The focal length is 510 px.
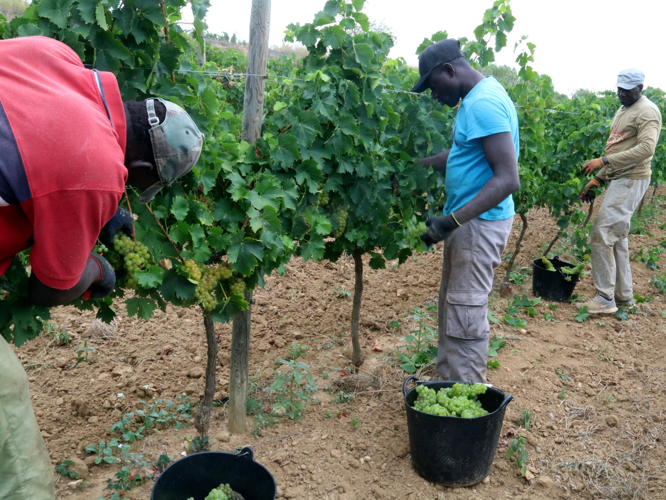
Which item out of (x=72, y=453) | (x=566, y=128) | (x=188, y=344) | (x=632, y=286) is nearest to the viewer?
(x=72, y=453)

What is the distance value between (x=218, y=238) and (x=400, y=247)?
1576 millimetres

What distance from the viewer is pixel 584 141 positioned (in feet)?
20.2

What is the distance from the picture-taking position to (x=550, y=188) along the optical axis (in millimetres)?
6029

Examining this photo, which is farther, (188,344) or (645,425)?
(188,344)

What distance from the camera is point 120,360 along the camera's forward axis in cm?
404

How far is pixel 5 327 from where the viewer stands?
2.12 m

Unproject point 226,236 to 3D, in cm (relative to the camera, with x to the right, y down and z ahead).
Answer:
(-52, -7, 245)

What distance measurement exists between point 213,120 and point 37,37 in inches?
40.5

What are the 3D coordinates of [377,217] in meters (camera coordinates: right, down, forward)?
(0.30, -0.22, 3.42)

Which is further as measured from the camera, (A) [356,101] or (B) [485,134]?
(A) [356,101]

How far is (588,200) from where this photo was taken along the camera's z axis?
5882mm

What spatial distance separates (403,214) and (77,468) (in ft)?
8.19

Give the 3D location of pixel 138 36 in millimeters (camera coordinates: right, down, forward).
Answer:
(-793, -868, 2080)

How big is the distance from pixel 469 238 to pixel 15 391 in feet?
7.21

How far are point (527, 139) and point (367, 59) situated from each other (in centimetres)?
240

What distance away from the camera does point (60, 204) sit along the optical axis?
138 cm

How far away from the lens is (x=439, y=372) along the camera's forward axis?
11.0ft

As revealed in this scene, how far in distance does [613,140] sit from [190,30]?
4.35m

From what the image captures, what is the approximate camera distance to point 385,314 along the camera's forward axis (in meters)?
4.97

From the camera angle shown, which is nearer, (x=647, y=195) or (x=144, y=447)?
(x=144, y=447)

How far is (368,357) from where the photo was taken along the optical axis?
164 inches

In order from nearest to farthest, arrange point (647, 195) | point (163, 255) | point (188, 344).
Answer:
point (163, 255) < point (188, 344) < point (647, 195)
